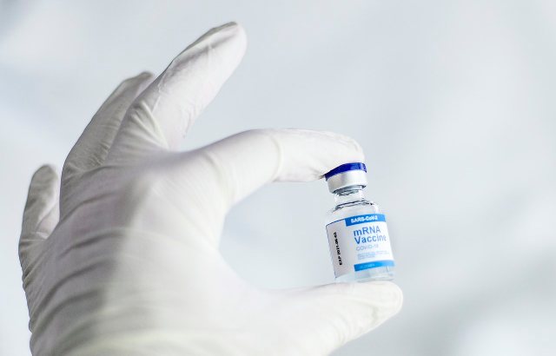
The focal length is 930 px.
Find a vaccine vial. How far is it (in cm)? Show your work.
Pixel: (356, 228)
Edge pixels: (342, 164), (367, 280)
Size in the image = sqrt((367 - 342)^2 + (280 - 164)^2) = 119 px
Physical size ≈ 3.9 cm
Depth = focal length * physical size / size in the image = 930 * 3.9 / 119 = 30.5 cm
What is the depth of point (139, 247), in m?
0.28
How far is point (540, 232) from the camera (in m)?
0.38
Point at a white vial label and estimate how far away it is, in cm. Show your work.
Pixel: (359, 243)
Edge pixels: (330, 251), (387, 236)
Size in the image = sqrt((387 - 330)^2 + (251 - 236)^2) = 59 px
Physical size ≈ 2.0 cm
Depth = focal length * physical size / size in the image = 930 * 2.0 / 59 = 31.5 cm
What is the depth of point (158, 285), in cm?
27.5
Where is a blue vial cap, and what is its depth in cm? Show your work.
Pixel: (346, 168)
Edge pixels: (324, 174), (364, 164)
Size in the image = sqrt((364 - 324)^2 + (174 - 164)^2) = 41 px
Physical size ≈ 1.4 cm
Depth = focal length * physical size / size in the image = 930 * 1.4 / 41 = 31.8 cm
